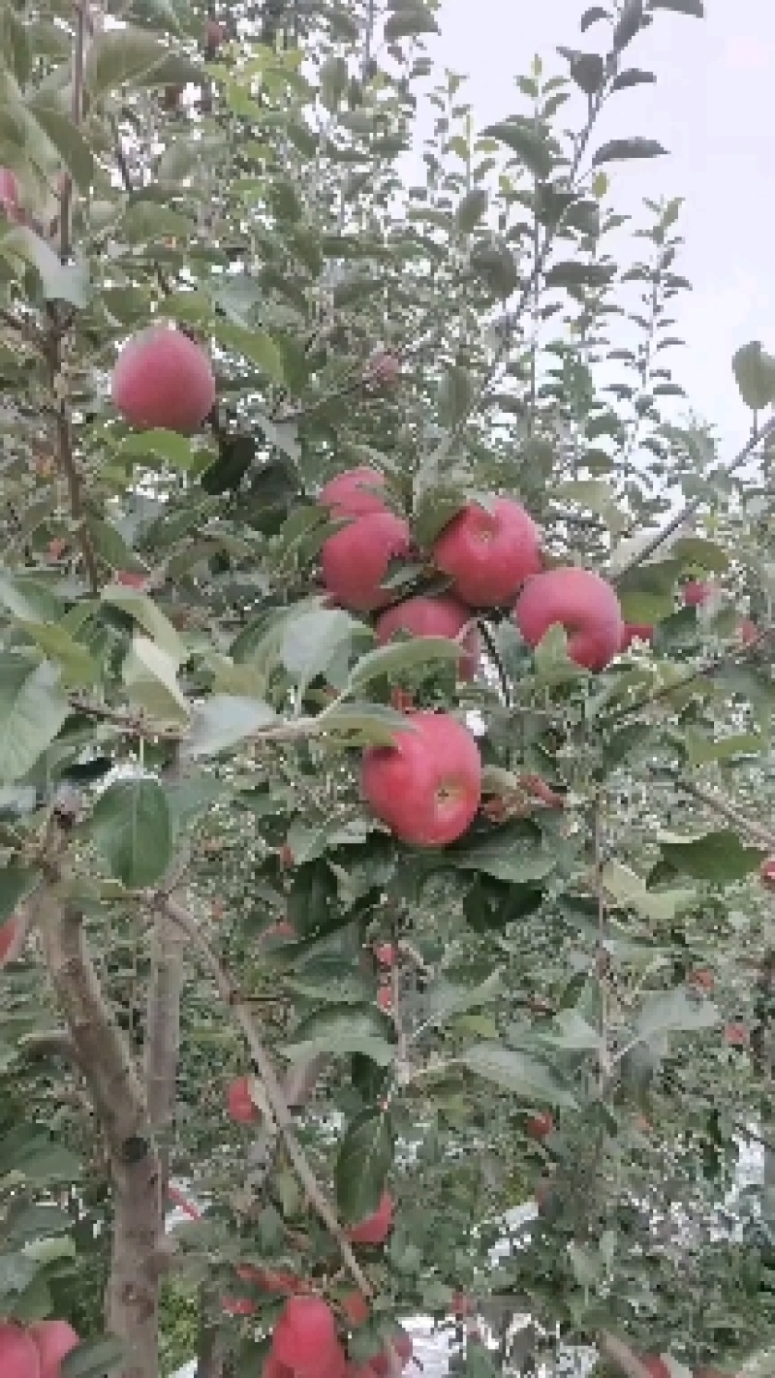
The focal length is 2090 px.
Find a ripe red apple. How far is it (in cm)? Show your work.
Position in the image: (425, 780)
Edge pixels: (413, 845), (438, 712)
Span in the image = √((438 - 413)² + (845 - 712)²) = 135 px
Physical span ≈ 7.8 cm
Depth = focal length · physical span / span in the image = 2090 · 7.8 / 135 = 120.8 cm
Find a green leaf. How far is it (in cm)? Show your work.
Position in the image: (363, 1165)
Edge pixels: (350, 1224), (376, 1111)
Span in the image = √((376 - 350)² + (1224 - 1111)²) = 116 px
Physical span ≈ 7.2 cm
Depth = focal length · physical span / span in the image = 2090 · 7.2 / 116 = 129.7 cm
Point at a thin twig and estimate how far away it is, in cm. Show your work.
Position in the image: (268, 1087)
Edge pixels: (167, 897), (368, 1294)
Span in the image = √((368 - 167)² + (1294 - 897)²) = 445 px
Physical span ≈ 31.6 cm
Depth = focal length · physical span / span in the image = 2090 · 31.6 / 445 = 148.4 cm
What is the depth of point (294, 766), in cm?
129.8
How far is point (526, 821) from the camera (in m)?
1.275
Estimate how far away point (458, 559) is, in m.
1.322
